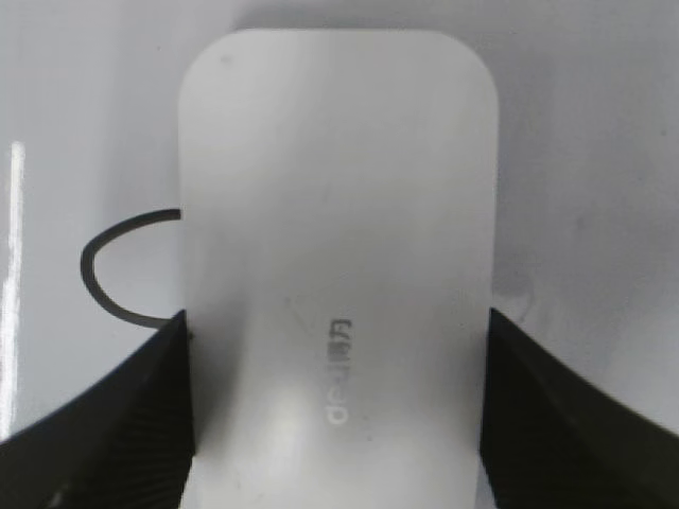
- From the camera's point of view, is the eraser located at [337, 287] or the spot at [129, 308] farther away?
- The spot at [129, 308].
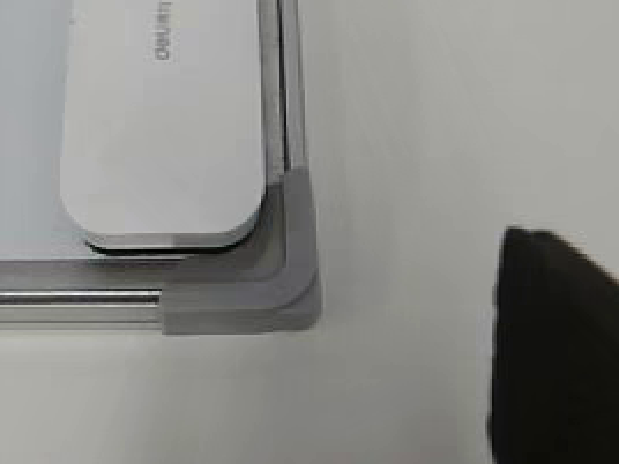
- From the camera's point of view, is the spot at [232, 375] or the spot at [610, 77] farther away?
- The spot at [610, 77].
